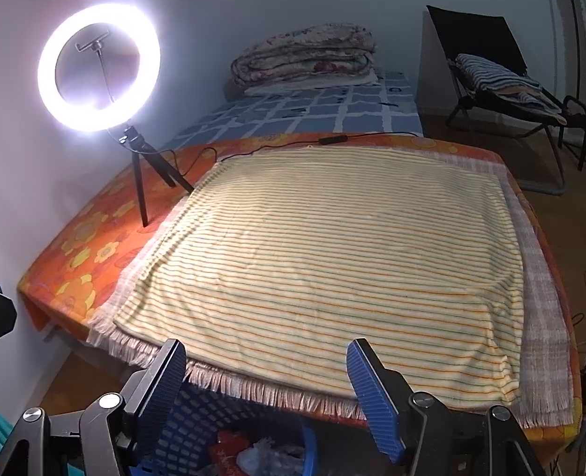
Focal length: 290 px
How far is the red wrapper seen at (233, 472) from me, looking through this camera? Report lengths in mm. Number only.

360

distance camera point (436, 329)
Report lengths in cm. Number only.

26.4

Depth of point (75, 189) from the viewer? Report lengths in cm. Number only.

74.4

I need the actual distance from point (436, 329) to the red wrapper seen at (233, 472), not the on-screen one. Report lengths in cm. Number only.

40.1

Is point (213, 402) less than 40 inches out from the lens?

yes

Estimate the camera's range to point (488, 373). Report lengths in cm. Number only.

21.7

